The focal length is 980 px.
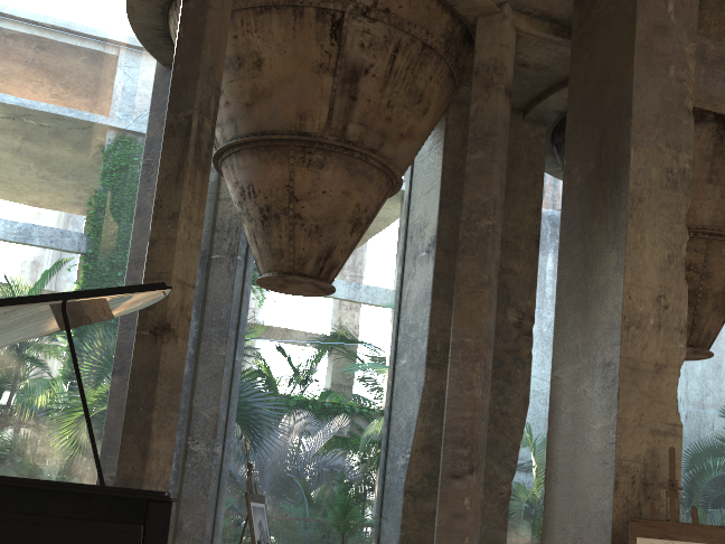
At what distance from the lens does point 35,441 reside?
41625 millimetres

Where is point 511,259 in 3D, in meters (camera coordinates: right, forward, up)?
(1.77, 11.66, 0.15)

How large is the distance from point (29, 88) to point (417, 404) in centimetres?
4372

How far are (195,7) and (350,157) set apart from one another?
2.01 m

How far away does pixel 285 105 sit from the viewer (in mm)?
9539

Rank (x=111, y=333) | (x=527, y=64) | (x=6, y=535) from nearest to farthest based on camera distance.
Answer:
(x=6, y=535) → (x=527, y=64) → (x=111, y=333)

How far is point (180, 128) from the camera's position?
847 centimetres

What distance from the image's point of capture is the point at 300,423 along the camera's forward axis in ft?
145

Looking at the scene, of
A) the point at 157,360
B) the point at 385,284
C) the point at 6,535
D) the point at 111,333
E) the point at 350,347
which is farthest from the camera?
the point at 350,347

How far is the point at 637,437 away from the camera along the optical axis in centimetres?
764

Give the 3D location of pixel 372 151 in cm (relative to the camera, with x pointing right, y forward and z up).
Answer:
(10, 979, 117)

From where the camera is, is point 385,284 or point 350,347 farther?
point 350,347

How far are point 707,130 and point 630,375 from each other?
165 inches

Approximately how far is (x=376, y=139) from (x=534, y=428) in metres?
40.8

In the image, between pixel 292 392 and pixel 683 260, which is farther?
pixel 292 392

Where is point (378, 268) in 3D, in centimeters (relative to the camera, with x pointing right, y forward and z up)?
(44, 2640, 9)

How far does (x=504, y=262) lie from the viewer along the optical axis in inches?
457

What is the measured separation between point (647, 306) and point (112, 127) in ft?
141

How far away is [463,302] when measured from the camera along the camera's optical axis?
9135 mm

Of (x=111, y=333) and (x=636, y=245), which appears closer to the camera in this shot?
(x=636, y=245)

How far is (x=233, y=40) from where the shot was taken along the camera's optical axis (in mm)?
9630

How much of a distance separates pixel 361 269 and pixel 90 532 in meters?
54.5

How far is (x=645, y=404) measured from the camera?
773 centimetres
